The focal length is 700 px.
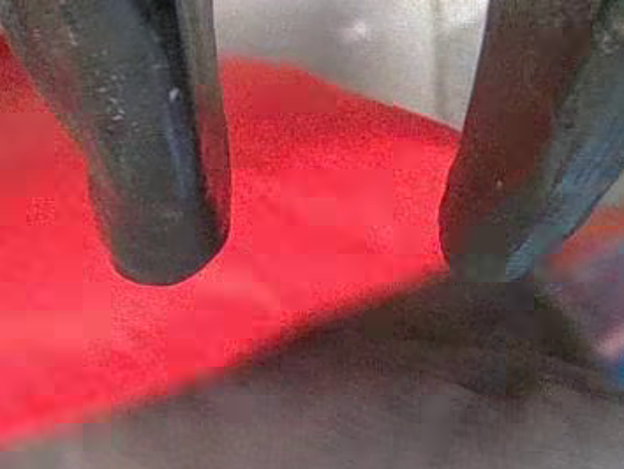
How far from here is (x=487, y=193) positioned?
0.287 feet

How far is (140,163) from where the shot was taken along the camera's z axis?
0.068 m

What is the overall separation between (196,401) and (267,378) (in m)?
0.029

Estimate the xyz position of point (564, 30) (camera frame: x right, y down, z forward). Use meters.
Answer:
(0.023, -0.019, 0.065)

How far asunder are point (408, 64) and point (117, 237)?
654 millimetres

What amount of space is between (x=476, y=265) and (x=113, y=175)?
0.055m

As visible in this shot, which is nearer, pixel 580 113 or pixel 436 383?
pixel 580 113

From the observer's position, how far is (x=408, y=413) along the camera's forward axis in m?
0.239

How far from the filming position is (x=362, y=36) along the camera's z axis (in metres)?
0.694

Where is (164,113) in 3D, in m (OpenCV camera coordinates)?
(-0.013, -0.011, 0.063)

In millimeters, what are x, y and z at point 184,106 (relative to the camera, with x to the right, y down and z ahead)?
(-12, -12, 63)

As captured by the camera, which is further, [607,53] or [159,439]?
[159,439]

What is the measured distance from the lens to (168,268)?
0.092 m

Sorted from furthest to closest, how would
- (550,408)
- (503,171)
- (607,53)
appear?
(550,408) > (503,171) > (607,53)

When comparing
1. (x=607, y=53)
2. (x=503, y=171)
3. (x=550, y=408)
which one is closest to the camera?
(x=607, y=53)

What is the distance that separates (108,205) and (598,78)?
0.169 ft

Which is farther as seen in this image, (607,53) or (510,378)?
(510,378)

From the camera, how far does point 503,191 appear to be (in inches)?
3.28

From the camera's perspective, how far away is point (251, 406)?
0.254m

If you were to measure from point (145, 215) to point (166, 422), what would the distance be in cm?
20.4

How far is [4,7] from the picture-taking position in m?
0.056

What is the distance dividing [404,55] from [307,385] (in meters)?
0.513

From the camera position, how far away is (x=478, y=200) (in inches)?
3.57
